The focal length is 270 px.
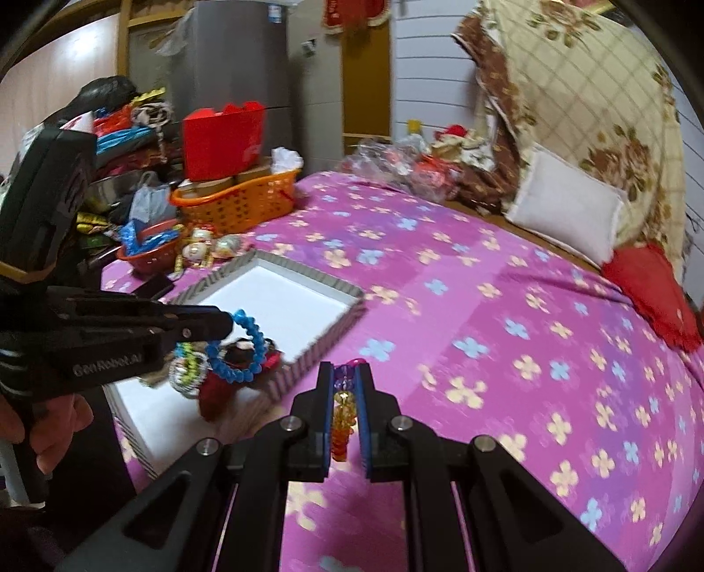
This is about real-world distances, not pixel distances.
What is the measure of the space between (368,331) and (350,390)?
22.6 cm

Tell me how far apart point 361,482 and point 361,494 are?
0.01m

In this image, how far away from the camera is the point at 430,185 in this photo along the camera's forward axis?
825 mm

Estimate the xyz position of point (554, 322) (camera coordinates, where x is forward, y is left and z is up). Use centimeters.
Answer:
(33.5, -35.0, -3.5)

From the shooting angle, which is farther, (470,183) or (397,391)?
(470,183)

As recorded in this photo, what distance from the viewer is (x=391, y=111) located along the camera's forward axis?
107.2 cm

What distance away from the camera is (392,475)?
2.52 inches

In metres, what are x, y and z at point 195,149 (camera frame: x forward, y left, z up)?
(0.450, 0.309, 0.325)

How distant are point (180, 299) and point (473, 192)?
0.88 metres

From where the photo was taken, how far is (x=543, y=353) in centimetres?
29.2

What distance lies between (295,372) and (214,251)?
335mm

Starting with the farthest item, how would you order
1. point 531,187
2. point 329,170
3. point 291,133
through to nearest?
point 329,170
point 291,133
point 531,187

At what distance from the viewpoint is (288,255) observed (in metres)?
0.48

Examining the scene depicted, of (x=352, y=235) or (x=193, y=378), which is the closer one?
(x=193, y=378)

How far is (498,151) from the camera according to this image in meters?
0.71

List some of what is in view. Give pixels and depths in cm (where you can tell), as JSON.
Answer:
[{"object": "blue bracelet", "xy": [242, 352]}, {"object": "tray", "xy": [343, 326], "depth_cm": 33.1}, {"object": "orange bead bracelet", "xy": [343, 423]}]

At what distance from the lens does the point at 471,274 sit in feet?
1.42

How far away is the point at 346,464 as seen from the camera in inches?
8.30
